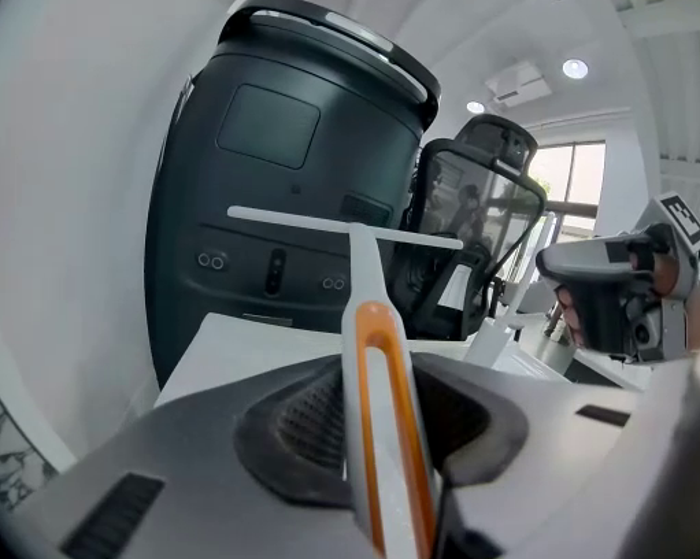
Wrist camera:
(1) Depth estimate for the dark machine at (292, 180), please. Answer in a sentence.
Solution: The dark machine at (292, 180) appears at a camera distance of 32.4 cm.
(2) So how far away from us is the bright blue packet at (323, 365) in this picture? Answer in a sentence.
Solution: There isn't a bright blue packet in this view.
